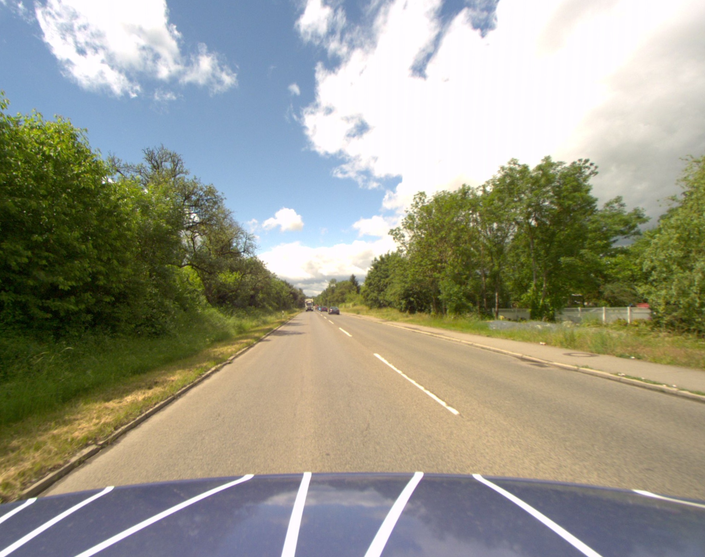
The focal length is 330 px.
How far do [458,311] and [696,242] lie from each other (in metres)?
18.6

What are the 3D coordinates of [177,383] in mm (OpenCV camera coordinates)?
(-3644, 2174, 6228)

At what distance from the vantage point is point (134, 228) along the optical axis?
424 inches

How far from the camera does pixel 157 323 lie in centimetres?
1273

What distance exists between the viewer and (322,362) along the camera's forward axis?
974 centimetres

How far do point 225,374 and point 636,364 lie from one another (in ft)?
34.8

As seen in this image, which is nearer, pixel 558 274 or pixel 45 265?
pixel 45 265

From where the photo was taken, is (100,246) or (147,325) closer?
(100,246)

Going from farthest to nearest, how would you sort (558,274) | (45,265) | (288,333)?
(558,274), (288,333), (45,265)

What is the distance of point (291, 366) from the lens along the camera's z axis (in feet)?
29.0

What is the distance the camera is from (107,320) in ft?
32.4

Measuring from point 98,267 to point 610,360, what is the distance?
14.9 meters

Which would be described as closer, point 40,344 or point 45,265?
point 45,265

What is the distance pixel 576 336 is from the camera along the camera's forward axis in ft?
39.8

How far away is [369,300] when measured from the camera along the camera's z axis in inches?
2558

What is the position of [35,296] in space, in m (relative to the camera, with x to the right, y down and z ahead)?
(-8.19, 0.44, 7.45)

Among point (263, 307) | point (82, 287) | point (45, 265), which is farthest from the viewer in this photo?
point (263, 307)

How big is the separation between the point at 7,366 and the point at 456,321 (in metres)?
24.0

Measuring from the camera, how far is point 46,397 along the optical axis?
4.61 m

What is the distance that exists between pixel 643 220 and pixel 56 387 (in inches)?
1215

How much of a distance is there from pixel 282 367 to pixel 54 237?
6.34 m

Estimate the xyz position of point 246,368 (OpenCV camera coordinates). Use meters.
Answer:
(-2.97, 2.50, 8.69)

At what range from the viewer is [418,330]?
22003 mm
